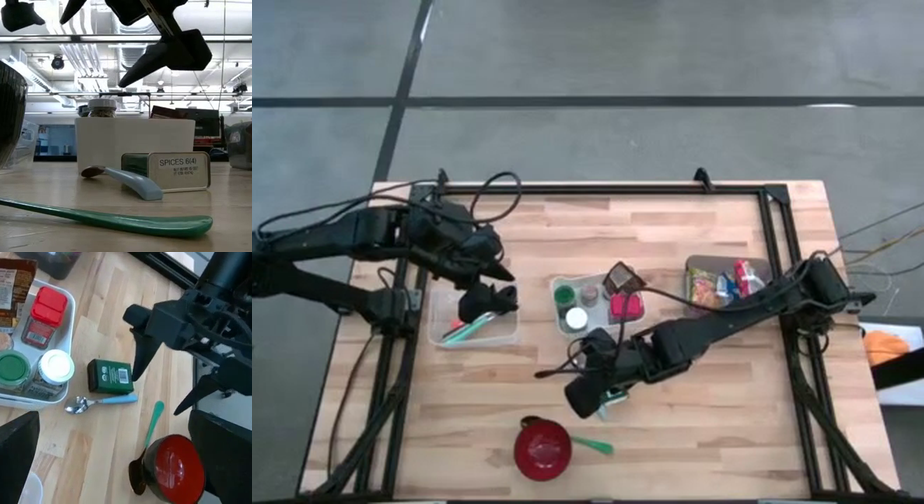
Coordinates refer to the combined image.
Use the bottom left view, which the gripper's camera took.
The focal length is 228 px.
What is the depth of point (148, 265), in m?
0.646
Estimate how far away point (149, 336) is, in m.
0.316
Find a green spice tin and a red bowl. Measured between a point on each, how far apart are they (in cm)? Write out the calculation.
Green spice tin: at (109, 376), depth ≈ 41.8 cm
Red bowl: at (172, 466), depth ≈ 40.7 cm
Offset in the image plane ≈ 19.8 cm
Depth offset = 41.8 - 40.7 = 1.1 cm
Straight-line distance = sqrt(offset in the image plane^2 + depth offset^2) = sqrt(19.8^2 + 1.1^2) = 19.8 cm
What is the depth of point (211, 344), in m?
0.264
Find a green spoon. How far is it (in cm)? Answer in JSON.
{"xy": [153, 425], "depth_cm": 46.0}
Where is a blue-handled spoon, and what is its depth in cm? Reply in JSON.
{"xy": [103, 400], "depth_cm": 41.2}
